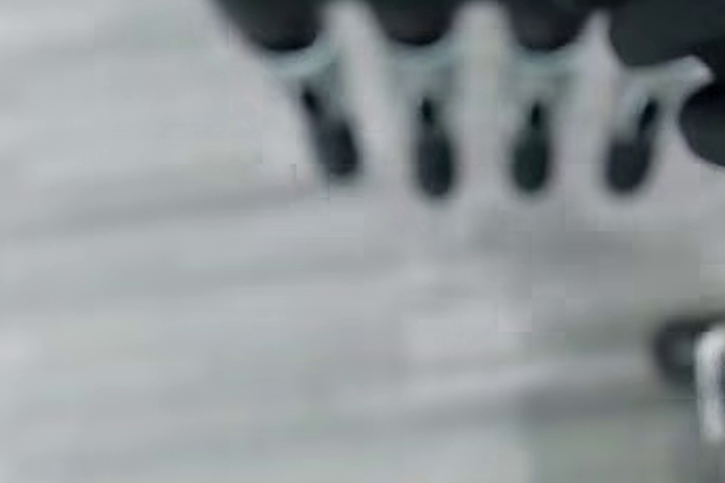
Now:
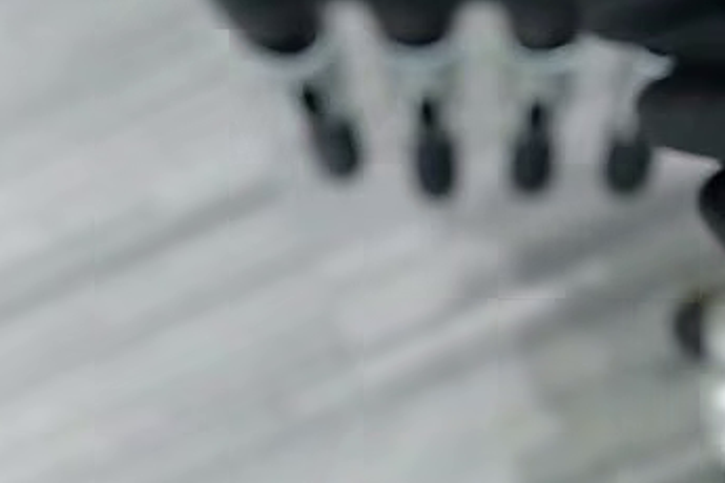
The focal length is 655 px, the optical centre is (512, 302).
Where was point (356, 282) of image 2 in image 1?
[431, 297]
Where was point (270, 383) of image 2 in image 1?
[318, 374]
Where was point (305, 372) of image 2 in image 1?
[356, 373]
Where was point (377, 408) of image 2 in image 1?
[417, 429]
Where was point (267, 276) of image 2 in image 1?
[346, 267]
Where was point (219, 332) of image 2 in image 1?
[283, 310]
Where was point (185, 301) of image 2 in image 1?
[259, 270]
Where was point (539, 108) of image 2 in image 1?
on the gripper
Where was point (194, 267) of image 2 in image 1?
[277, 239]
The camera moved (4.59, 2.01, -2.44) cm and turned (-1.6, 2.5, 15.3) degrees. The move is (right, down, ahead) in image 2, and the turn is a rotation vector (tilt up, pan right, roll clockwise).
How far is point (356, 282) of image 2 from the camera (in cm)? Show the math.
Match in image 1: (431, 297)
Lens distortion: small
Corrected for the turn = (431, 297) rotated by (1.6, -2.5, -15.3) degrees = (401, 304)
Disparity in x = 401 - 356 = 45 px
Pixels from centre = 401 - 512 = -111 px
Depth = (focal length × move right - pixels from centre × move ahead) / disparity = (655 × 4.59 - (-111) × (-2.44)) / 45 = (3006.45 - 270.84) / 45 = 2735.61 / 45 = 60.8 cm
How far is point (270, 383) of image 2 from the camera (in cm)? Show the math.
Match in image 1: (318, 374)
Lens distortion: small
Corrected for the turn = (318, 374) rotated by (1.6, -2.5, -15.3) degrees = (311, 409)
Disparity in x = 311 - 270 = 41 px
Pixels from centre = 311 - 512 = -201 px
Depth = (focal length × move right - pixels from centre × move ahead) / disparity = (655 × 4.59 - (-201) × (-2.44)) / 41 = (3006.45 - 490.44) / 41 = 2516.01 / 41 = 61.4 cm
